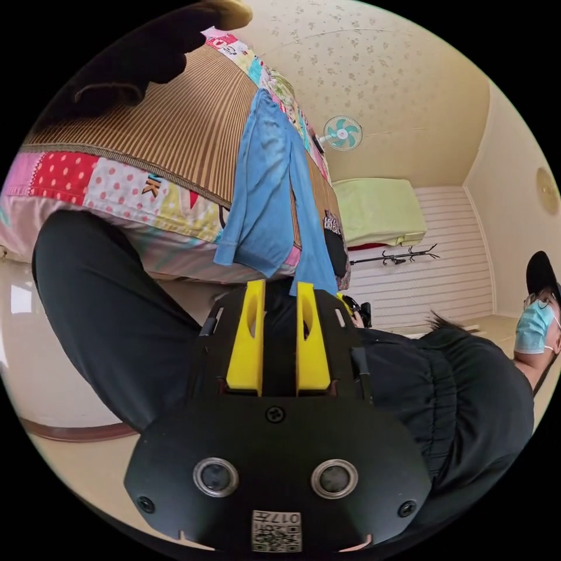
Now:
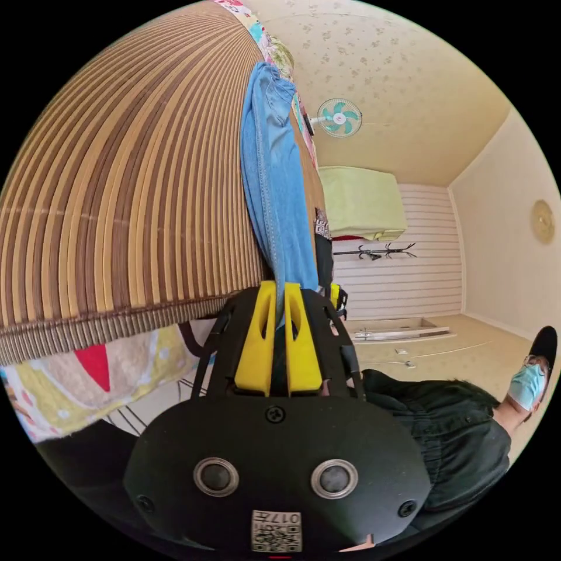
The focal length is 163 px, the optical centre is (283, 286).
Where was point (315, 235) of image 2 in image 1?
[325, 231]
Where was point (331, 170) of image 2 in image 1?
[347, 183]
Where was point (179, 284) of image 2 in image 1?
[222, 194]
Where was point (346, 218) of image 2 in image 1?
[365, 226]
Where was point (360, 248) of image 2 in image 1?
[384, 254]
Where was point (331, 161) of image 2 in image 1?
[346, 175]
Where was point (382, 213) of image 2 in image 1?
[400, 217]
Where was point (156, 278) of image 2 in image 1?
[216, 189]
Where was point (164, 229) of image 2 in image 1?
[219, 180]
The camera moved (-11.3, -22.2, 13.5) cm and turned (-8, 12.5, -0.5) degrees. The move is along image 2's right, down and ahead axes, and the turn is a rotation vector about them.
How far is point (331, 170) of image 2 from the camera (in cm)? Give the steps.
Match in image 1: (347, 183)
Lens distortion: too large to triangulate
Depth ≈ 176.7 cm
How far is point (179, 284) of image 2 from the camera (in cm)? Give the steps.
Match in image 1: (222, 194)
Lens distortion: too large to triangulate
Depth ≈ 9.3 cm
